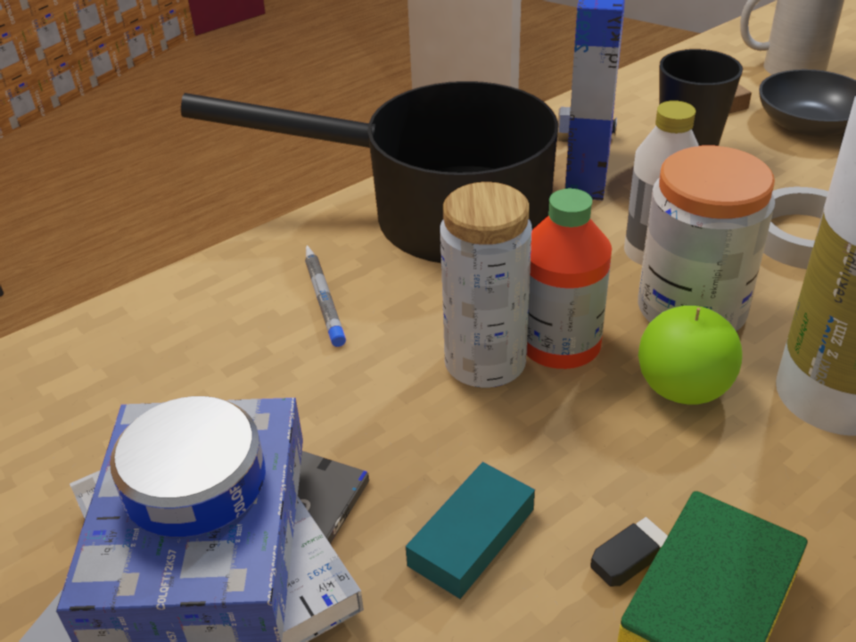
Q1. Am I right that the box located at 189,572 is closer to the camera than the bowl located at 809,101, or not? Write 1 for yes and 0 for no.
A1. 1

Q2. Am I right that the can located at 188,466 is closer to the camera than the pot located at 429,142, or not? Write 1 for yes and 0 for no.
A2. 1

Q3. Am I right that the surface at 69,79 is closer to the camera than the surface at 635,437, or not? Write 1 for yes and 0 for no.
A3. 0

